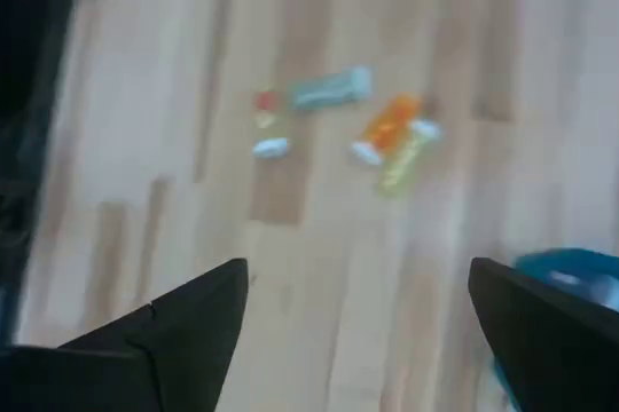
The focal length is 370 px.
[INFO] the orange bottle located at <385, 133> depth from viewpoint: 31 centimeters
